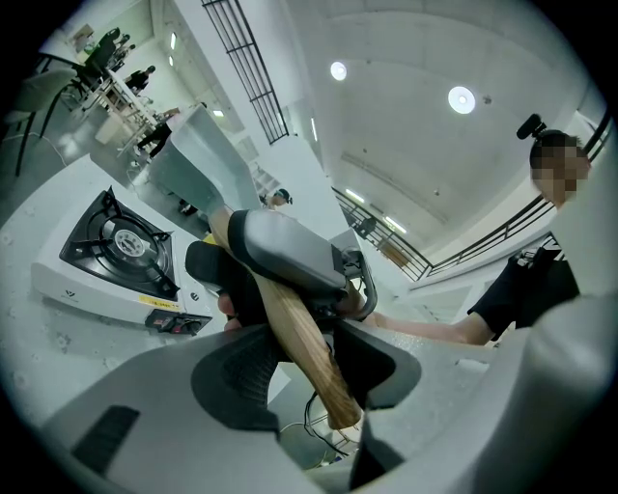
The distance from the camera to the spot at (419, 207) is 496 centimeters.
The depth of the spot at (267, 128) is 385 centimeters.
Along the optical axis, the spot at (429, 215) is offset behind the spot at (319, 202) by 177 centimeters.
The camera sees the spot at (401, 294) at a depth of 367 centimeters.
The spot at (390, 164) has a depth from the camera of 473 centimeters.
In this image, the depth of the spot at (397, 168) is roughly 462 centimeters.
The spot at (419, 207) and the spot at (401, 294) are 372 centimeters apart.
